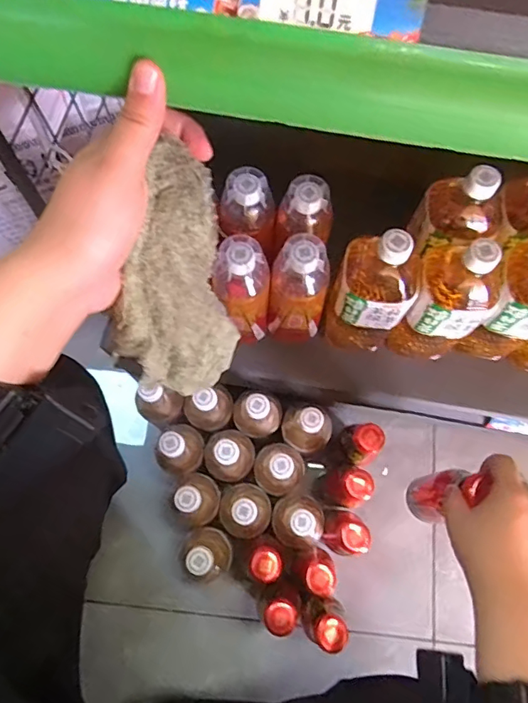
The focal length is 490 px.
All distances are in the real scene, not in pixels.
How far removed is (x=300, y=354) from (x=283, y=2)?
1.531ft

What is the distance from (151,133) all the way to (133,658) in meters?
0.708

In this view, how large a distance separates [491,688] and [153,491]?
506 millimetres

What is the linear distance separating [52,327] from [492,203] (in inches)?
19.33

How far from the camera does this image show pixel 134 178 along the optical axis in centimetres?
24.4

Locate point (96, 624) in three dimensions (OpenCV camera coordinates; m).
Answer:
(-0.240, 0.391, 0.695)

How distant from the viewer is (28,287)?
0.245m

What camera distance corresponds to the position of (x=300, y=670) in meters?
0.675

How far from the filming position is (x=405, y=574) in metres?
0.736

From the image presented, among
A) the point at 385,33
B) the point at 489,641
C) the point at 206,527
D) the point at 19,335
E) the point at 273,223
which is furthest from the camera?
the point at 206,527

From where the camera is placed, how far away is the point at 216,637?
69.1 cm

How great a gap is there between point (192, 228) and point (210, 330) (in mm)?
89

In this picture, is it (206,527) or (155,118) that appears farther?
(206,527)

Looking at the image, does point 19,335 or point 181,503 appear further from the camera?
point 181,503

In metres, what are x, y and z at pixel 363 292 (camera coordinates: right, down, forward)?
(0.104, -0.061, 0.507)

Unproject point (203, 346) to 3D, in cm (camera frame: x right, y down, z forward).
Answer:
(-4.4, -0.4, 35.1)

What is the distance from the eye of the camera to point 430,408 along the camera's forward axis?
0.678 metres

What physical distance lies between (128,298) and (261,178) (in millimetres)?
304

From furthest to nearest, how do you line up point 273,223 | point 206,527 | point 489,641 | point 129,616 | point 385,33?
point 129,616 > point 206,527 > point 273,223 > point 489,641 > point 385,33

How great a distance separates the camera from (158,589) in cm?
71.0

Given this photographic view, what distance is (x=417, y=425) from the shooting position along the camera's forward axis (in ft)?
2.645

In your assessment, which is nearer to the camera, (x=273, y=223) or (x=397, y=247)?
(x=397, y=247)

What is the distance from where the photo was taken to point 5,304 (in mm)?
244
